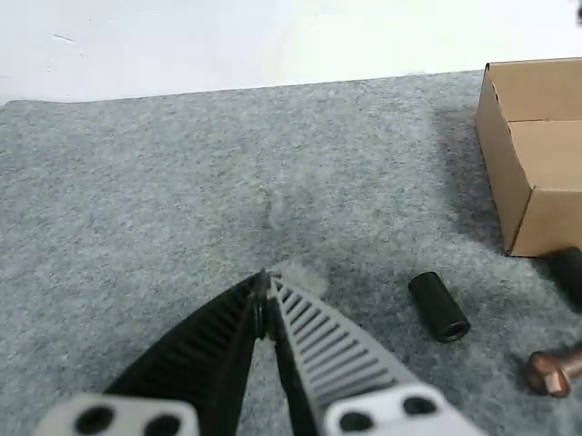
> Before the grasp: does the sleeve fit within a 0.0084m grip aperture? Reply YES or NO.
NO
